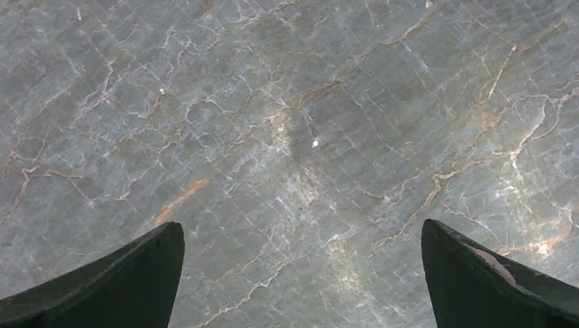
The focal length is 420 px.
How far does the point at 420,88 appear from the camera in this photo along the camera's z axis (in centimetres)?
25.2

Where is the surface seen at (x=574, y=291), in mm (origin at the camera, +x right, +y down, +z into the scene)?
(59, 26, 82)

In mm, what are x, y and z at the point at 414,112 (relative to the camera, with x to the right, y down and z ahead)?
(77, -32, 255)

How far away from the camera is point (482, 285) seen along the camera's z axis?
0.311 ft

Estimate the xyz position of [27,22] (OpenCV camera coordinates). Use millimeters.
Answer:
(-174, -94, 284)

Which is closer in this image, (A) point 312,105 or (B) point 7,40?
(A) point 312,105

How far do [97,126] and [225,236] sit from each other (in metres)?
0.116

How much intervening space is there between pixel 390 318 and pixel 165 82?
0.222 metres

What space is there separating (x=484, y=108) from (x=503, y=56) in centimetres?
3.1

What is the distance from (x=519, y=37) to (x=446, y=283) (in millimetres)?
183

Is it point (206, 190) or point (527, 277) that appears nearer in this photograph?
point (527, 277)

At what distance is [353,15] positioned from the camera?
25.0cm

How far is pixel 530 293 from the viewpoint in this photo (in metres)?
0.080

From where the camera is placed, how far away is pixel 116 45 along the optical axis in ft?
0.910

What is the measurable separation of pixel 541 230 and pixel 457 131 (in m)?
0.085

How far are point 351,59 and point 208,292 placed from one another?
0.630 ft

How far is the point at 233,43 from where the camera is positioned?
0.265 metres

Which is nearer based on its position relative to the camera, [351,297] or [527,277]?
[527,277]

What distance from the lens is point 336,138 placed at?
26.6 centimetres

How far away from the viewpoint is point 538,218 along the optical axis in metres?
0.255

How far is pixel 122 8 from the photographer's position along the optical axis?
27.2 centimetres

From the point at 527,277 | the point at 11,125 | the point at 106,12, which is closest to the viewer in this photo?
the point at 527,277

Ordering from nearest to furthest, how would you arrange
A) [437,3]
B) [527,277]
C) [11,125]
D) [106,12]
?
[527,277] → [437,3] → [106,12] → [11,125]
